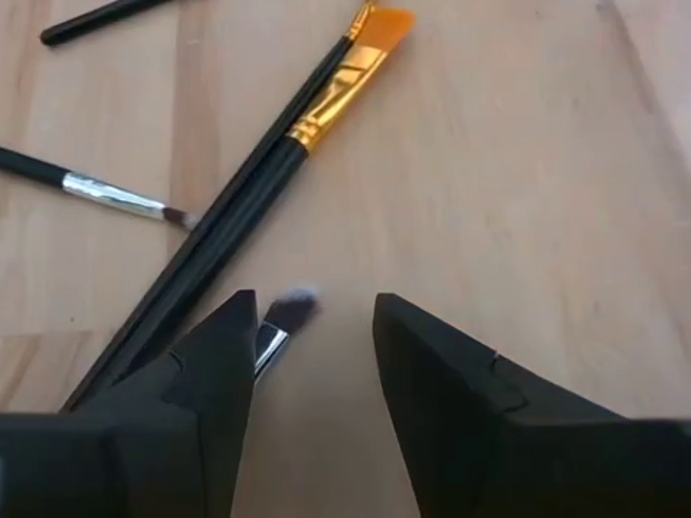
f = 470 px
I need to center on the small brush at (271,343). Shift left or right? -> left
